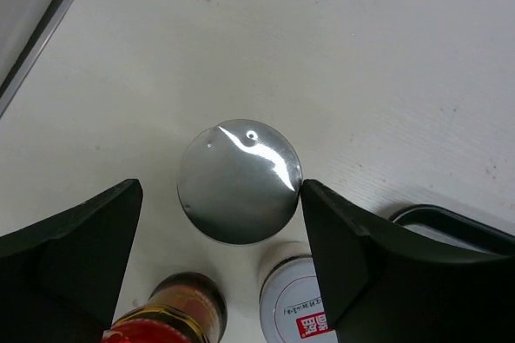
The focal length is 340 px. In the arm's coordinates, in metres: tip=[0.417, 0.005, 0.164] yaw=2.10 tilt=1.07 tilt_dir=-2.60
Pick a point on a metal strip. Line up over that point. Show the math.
Metal strip: at (55, 12)
Spot straight below the gripper: (220, 187)
Gap right in the image ≈ -0.186 m
Gap up in the image ≈ 0.198 m
Image right, in the arm's axes = (cos(yaw), sin(yaw)) = (cos(2.10), sin(2.10)) = (-0.505, 0.863)
Image up, in the arm's axes = (-sin(yaw), cos(yaw)) = (-0.863, -0.505)
Move = gap right · image right + gap up · image up = -0.186 · (-0.505, 0.863) + 0.198 · (-0.863, -0.505) = (-0.077, -0.261) m
New position = tip + move = (0.417, 0.005) + (-0.077, -0.261) = (0.340, -0.256) m
Distance to move = √((-0.077)² + (-0.261)²) = 0.272 m
Already lined up (within 0.02 m)? 0.272 ≥ 0.02, so no
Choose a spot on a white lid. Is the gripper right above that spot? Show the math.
White lid: at (293, 323)
Spot straight below the gripper: (220, 187)
Gap right in the image ≈ 0.040 m
Gap up in the image ≈ -0.073 m
Image right, in the arm's axes = (cos(yaw), sin(yaw)) = (cos(2.10), sin(2.10)) = (-0.505, 0.863)
Image up, in the arm's axes = (-sin(yaw), cos(yaw)) = (-0.863, -0.505)
Move = gap right · image right + gap up · image up = 0.040 · (-0.505, 0.863) + (-0.073) · (-0.863, -0.505) = (0.043, 0.071) m
New position = tip + move = (0.417, 0.005) + (0.043, 0.071) = (0.460, 0.076) m
Distance to move = √(0.043² + 0.071²) = 0.083 m
Lined up (within 0.02 m)? 0.083 ≥ 0.02, so no
